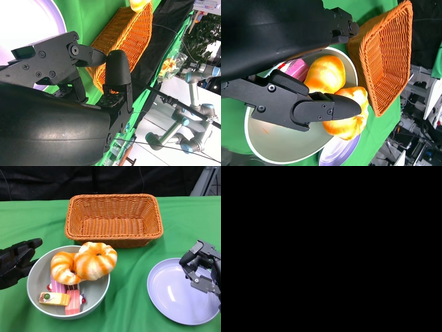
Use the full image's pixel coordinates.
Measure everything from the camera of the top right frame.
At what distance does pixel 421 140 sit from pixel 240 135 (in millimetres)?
3814

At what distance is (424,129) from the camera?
6.153 feet

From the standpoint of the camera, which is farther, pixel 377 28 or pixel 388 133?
pixel 388 133

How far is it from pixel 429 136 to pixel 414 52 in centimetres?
153.6

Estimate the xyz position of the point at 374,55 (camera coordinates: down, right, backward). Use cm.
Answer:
(-8.8, 12.9, -42.5)

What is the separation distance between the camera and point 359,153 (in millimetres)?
658

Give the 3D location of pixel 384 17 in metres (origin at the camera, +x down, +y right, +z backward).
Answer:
(-0.137, 0.107, -0.281)

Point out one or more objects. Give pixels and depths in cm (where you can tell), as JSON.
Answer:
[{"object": "breads", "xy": [324, 73]}, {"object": "basket", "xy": [387, 52], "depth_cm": 43.9}, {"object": "bowl", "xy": [290, 149]}]

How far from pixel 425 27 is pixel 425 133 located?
1.701 m

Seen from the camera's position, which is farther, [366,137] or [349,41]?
[366,137]

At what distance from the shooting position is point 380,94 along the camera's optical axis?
482 mm

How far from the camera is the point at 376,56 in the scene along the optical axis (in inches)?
17.16

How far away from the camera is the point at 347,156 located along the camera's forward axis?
0.536m

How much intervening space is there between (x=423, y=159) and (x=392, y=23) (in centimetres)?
403.9

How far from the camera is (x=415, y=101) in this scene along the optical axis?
1716mm

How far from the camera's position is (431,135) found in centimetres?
180.5

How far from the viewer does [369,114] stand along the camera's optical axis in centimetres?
57.0

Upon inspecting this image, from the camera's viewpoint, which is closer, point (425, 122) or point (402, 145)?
point (425, 122)
